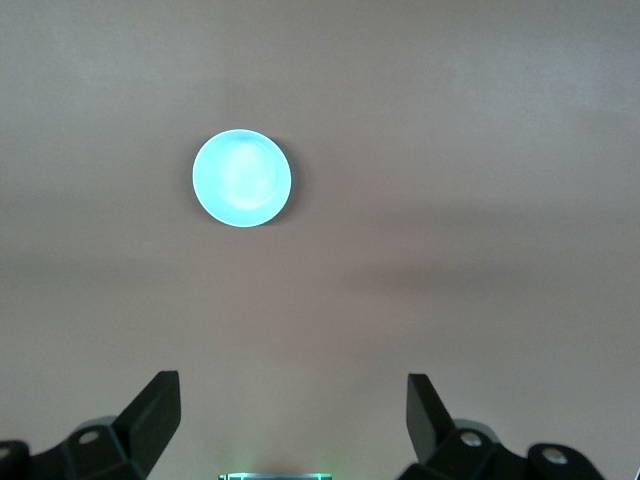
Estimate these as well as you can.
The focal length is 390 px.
Width across the blue bowl, please.
1. 12.1 centimetres 2. 7.3 centimetres
1
depth of the blue bowl
1. 51.3 centimetres 2. 107.6 centimetres
1
